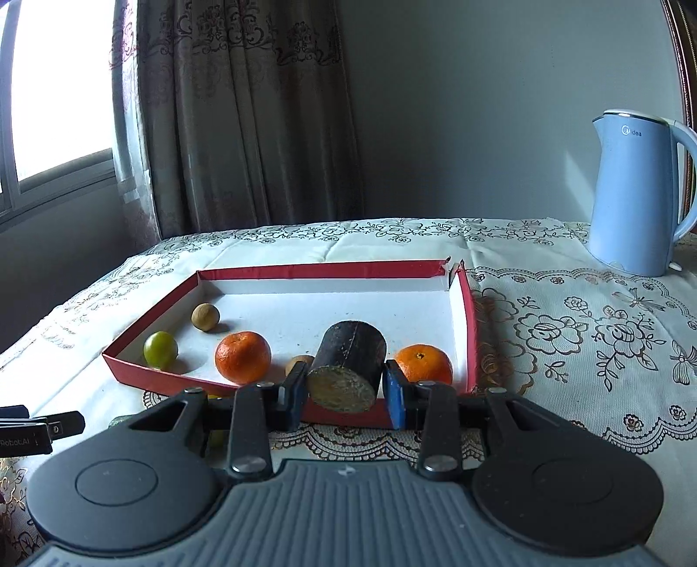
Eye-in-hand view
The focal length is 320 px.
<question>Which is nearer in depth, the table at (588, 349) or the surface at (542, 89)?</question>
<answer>The table at (588, 349).</answer>
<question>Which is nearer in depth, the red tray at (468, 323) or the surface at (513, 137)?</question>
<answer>The red tray at (468, 323).</answer>
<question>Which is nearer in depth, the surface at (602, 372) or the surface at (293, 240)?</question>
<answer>The surface at (602, 372).</answer>
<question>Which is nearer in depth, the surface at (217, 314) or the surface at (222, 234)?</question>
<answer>The surface at (217, 314).</answer>
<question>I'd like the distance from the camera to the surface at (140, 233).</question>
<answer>About 76.7 centimetres.</answer>
